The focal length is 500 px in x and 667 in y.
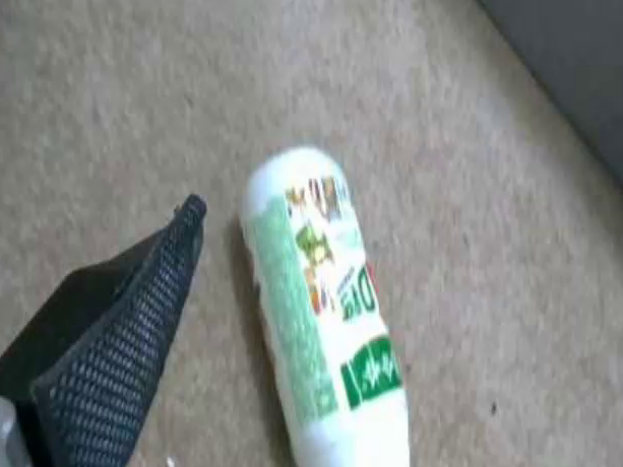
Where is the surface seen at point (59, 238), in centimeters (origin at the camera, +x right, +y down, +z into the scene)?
(-9.4, 0.1, 19.9)

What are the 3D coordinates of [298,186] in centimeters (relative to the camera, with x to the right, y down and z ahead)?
(-0.5, -1.5, 21.0)

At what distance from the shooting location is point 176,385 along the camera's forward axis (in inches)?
8.07

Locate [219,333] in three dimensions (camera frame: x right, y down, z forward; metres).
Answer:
(-0.040, 0.033, 0.221)

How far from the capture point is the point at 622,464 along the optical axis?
368mm

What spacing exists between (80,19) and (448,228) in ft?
0.77

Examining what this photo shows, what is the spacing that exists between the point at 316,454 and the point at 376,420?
0.03 meters

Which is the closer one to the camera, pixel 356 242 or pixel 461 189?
pixel 356 242

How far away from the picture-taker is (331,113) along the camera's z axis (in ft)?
1.01

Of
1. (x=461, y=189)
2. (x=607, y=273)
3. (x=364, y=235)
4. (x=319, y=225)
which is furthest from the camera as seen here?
(x=607, y=273)

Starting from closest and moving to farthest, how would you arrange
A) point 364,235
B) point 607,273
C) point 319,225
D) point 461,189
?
point 319,225 < point 364,235 < point 461,189 < point 607,273

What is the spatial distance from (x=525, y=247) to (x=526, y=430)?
0.405ft

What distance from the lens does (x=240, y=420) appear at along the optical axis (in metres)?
0.21

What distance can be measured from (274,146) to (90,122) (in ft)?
0.29

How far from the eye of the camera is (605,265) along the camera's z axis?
0.47 m

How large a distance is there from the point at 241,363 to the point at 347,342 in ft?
0.17

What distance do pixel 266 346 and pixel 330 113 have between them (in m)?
0.13

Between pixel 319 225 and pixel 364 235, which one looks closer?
pixel 319 225

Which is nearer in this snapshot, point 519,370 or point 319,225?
point 319,225

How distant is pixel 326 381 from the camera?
19.2 centimetres

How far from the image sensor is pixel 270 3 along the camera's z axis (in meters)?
0.31

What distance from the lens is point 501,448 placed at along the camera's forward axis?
295 mm

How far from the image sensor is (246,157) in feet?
0.85
